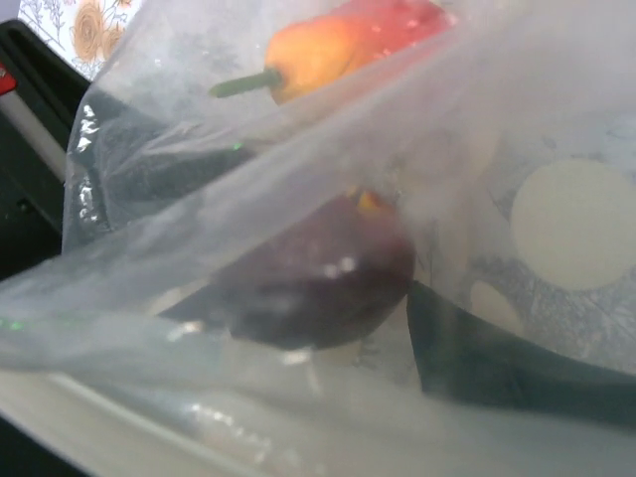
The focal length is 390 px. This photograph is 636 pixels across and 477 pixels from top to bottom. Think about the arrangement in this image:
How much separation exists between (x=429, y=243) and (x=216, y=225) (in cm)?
9.7

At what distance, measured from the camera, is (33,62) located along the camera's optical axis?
0.424ft

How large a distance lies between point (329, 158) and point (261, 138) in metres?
0.037

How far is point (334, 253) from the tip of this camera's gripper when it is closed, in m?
0.034

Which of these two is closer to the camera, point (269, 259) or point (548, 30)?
point (548, 30)

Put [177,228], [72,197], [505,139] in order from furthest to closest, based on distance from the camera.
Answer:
[177,228] → [505,139] → [72,197]

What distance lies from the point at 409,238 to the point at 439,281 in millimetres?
23

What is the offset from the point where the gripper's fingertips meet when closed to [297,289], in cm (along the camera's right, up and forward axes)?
(-0.8, -0.2, 2.9)

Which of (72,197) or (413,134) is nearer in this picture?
(72,197)

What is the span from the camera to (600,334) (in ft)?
0.463

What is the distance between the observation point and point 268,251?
0.593 feet

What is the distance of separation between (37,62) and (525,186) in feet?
0.589

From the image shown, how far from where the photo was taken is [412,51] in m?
0.164

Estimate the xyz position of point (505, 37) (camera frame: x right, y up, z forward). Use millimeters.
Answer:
(72, 79, 148)

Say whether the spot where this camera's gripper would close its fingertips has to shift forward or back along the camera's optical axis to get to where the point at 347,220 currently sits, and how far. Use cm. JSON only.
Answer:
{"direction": "forward", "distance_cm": 3.4}

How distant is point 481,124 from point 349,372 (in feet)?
0.417

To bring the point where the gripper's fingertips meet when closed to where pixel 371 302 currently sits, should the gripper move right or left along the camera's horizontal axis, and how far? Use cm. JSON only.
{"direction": "right", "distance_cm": 2.6}

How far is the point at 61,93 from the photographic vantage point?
0.451ft

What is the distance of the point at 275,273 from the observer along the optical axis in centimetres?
17.9

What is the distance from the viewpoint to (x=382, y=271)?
178mm

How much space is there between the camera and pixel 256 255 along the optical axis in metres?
0.180

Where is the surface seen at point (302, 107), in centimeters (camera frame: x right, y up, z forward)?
(-0.8, 6.5, 18.8)

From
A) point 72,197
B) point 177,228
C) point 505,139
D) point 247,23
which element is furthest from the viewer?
point 247,23

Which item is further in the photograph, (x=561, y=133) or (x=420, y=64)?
(x=420, y=64)

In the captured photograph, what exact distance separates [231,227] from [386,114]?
8.7 cm

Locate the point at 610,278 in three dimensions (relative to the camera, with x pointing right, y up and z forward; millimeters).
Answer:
(104, -13, 138)

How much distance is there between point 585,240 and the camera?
14.1 centimetres
